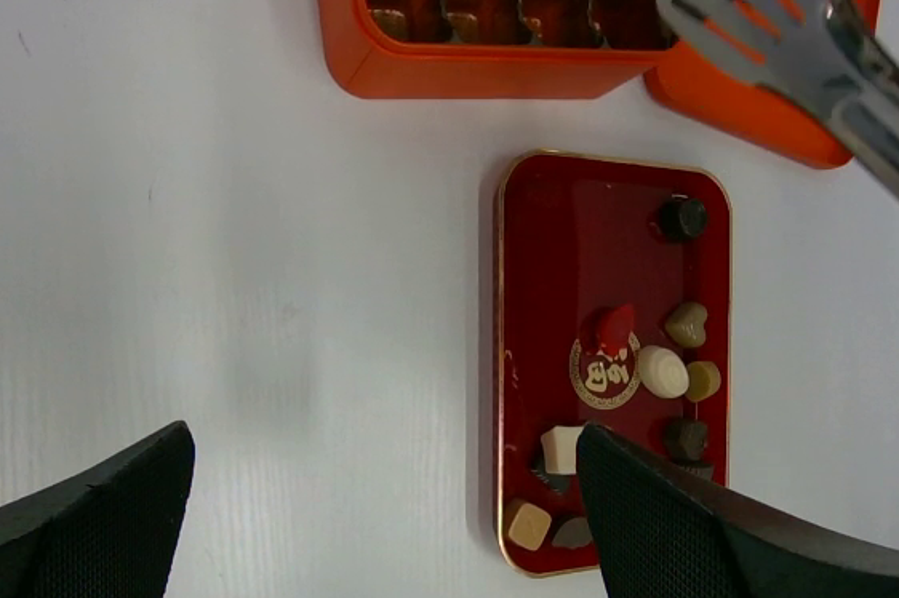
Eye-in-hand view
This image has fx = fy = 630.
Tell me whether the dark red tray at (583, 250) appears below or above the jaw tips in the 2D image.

above

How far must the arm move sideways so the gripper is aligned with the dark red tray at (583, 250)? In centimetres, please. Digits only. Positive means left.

-11.6

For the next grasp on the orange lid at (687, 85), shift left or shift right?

right

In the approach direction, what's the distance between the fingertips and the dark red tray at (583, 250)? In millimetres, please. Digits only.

211

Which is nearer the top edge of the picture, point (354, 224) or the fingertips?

point (354, 224)

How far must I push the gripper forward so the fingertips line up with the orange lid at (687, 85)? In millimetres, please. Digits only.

309

